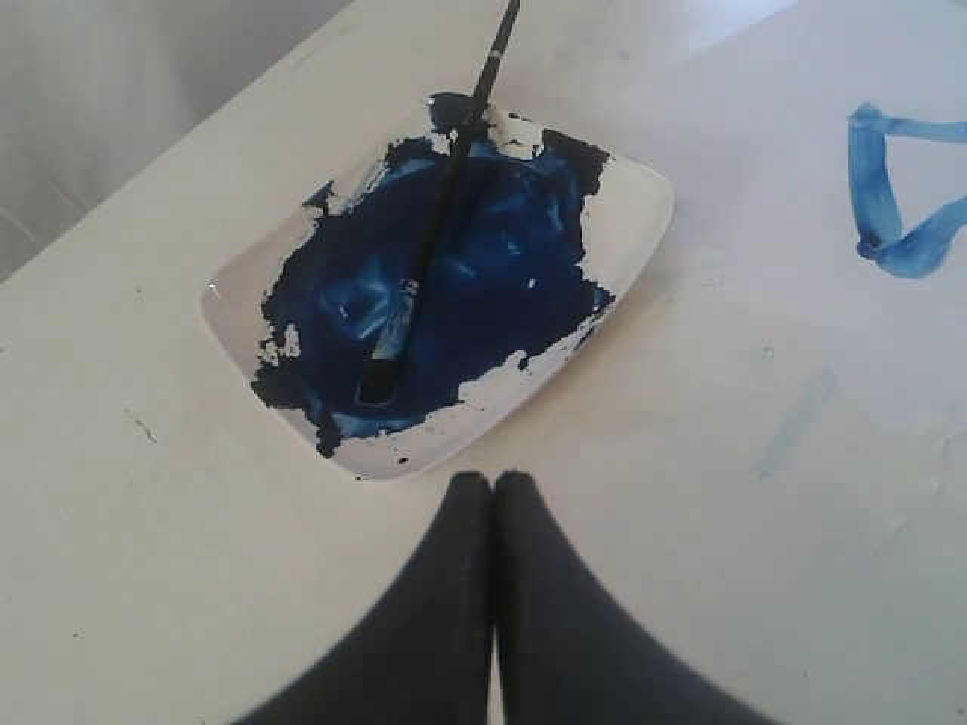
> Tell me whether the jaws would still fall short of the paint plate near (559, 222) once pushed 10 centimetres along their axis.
yes
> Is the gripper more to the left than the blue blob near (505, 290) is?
yes
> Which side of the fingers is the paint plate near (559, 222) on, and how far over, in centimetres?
4.3 centimetres to the right
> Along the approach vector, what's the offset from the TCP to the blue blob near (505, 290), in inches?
11.4 inches
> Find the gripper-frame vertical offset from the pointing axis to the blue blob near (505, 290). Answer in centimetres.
5.2 centimetres down
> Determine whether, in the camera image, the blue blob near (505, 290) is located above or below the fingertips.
above
